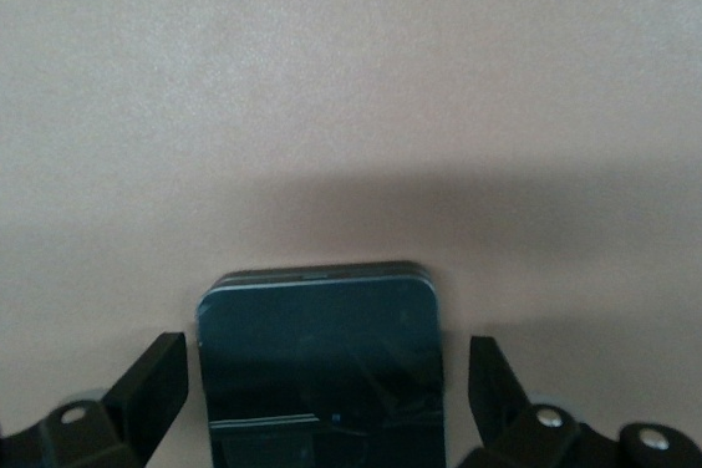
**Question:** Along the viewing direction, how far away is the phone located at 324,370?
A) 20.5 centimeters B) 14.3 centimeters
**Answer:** B

